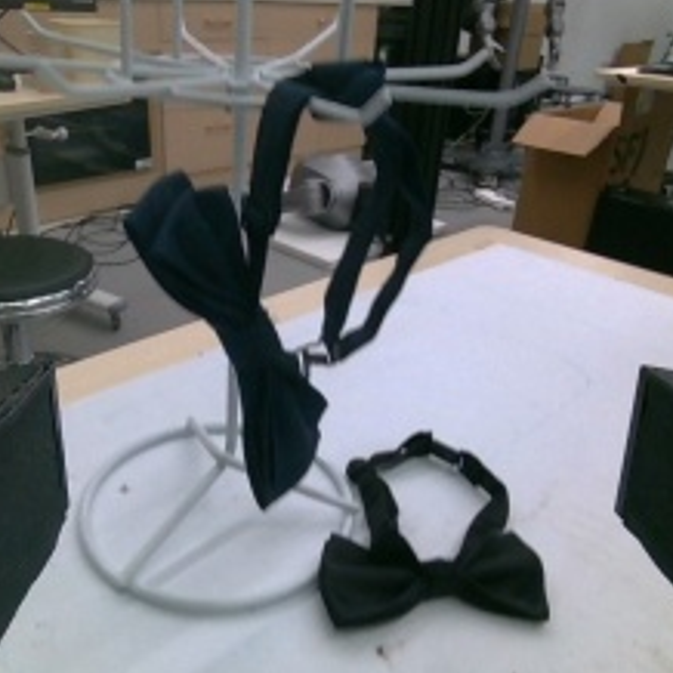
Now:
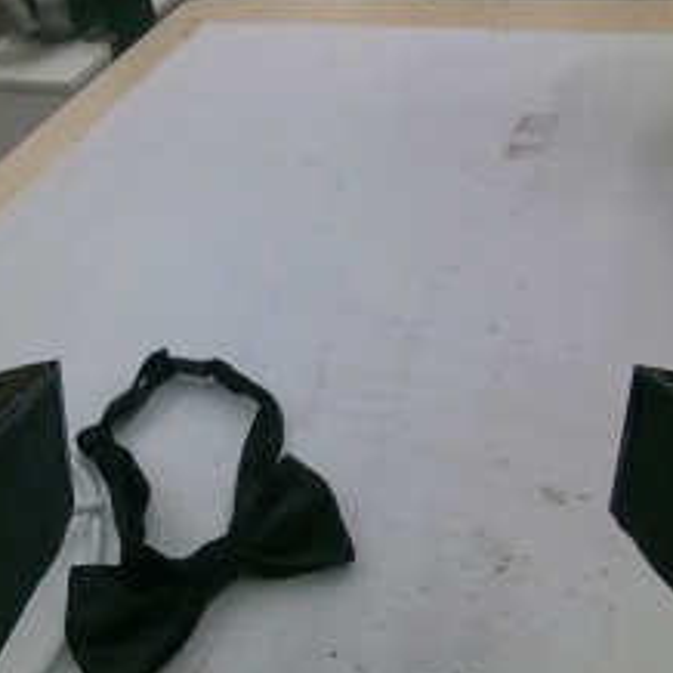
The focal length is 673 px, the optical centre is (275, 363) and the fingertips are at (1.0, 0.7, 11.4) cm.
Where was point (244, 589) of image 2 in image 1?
[453, 604]
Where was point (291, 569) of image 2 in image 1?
[495, 605]
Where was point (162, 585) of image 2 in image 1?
[402, 569]
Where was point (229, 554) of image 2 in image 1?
[454, 571]
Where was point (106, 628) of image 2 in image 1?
[349, 579]
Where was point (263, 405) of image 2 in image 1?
[495, 498]
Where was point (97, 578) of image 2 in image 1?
[347, 548]
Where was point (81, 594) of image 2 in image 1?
[335, 552]
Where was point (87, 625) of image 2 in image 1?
[335, 572]
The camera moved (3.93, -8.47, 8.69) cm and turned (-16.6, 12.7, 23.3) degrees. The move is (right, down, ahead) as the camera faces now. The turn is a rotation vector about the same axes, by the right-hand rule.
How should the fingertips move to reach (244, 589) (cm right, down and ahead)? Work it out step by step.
In image 1: (453, 604)
Lens distortion: small
Without the rotation = (453, 604) rotated by (16.6, -12.7, -23.3) degrees = (334, 346)
Parallax in y = 346 - 589 = -243 px
Pixels from centre = 346 - 363 = -17 px
Depth = (focal length * move down - pixels from centre * move ahead) / parallax = (673 * (-8.47) - (-17) * 8.69) / (-243) = (-5700.31 - (-147.73)) / (-243) = -5552.58 / (-243) = 22.9 cm
Right of the camera = (x - centre x) * depth / focal length = (244 - 275) * 22.9 / 673 = -1.1 cm
Down from the camera = (y - centre y) * depth / focal length = (589 - 363) * 22.9 / 673 = 7.7 cm
Offset = (right, down, depth) - fingertips = (-1.1, 7.7, 22.9) - (1.0, 0.7, 11.4) = (-2.1, 7.0, 11.5) cm
Would closing now pinch that exact spot? no
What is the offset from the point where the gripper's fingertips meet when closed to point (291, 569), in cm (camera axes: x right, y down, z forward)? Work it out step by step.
In image 1: (495, 605)
Lens distortion: small
Without the rotation = (495, 605) rotated by (16.6, -12.7, -23.3) degrees = (368, 331)
Parallax in y = 331 - 569 = -238 px
Pixels from centre = 331 - 363 = -32 px
Depth = (focal length * move down - pixels from centre * move ahead) / parallax = (673 * (-8.47) - (-32) * 8.69) / (-238) = (-5700.31 - (-278.08)) / (-238) = -5422.23 / (-238) = 22.8 cm
Right of the camera = (x - centre x) * depth / focal length = (291 - 275) * 22.8 / 673 = 0.5 cm
Down from the camera = (y - centre y) * depth / focal length = (569 - 363) * 22.8 / 673 = 7.0 cm
Offset = (right, down, depth) - fingertips = (0.5, 7.0, 22.8) - (1.0, 0.7, 11.4) = (-0.5, 6.3, 11.4) cm
Would closing now pinch that exact spot? no
